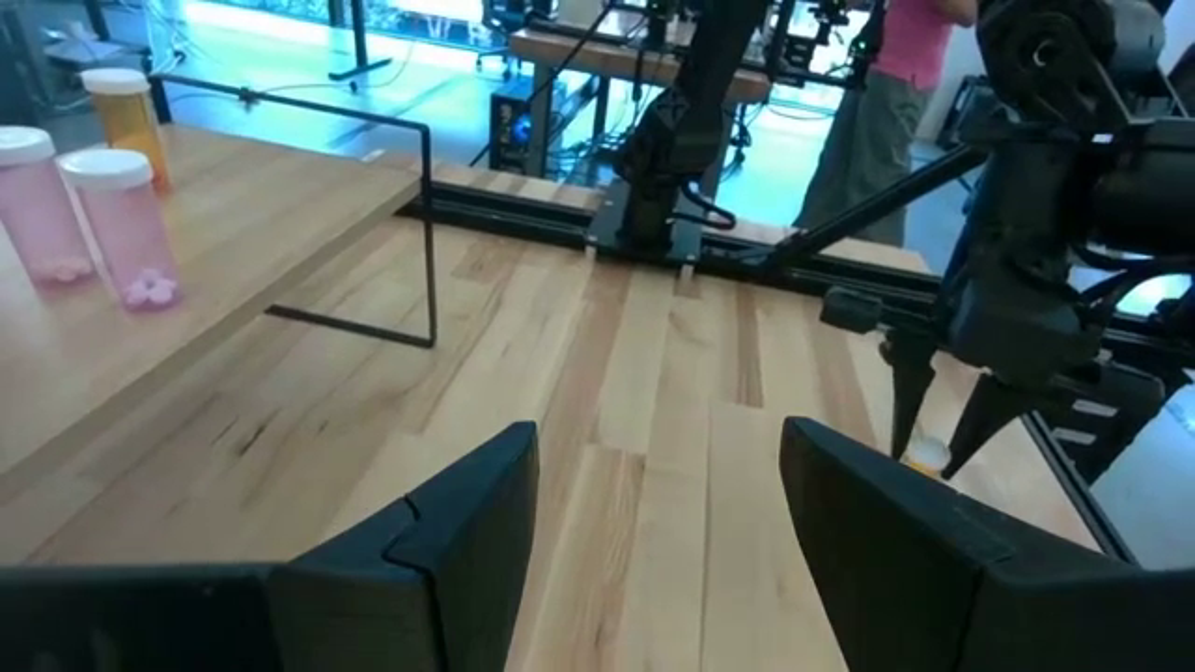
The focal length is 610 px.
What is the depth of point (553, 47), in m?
1.814
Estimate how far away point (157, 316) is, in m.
0.251
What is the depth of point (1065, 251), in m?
0.323
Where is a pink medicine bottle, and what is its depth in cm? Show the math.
Position in the image: (109, 174)
Opposite edges: (98, 149), (167, 306)
Size in pixels = √((167 - 98)² + (306 - 149)²) = 171 px
True size ≈ 6.5 cm
Depth = focal length · true size / size in pixels = 610 · 6.5 / 171 = 23.2 cm
